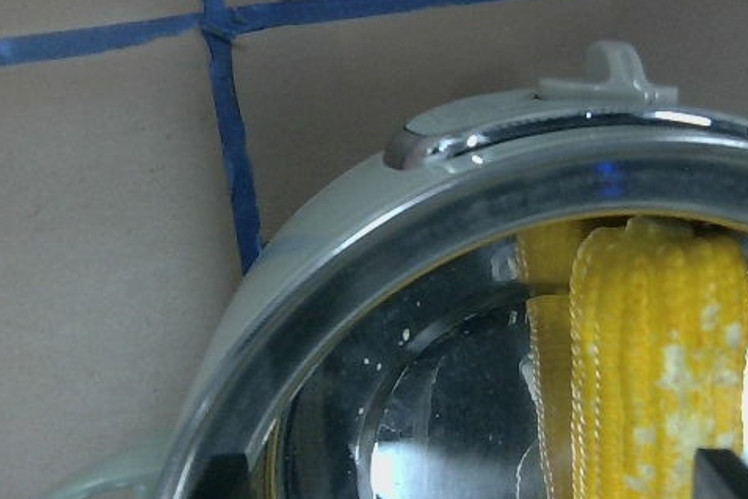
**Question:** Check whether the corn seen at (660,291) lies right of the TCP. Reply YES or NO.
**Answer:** YES

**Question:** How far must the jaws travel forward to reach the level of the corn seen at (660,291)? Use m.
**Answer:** 0.041

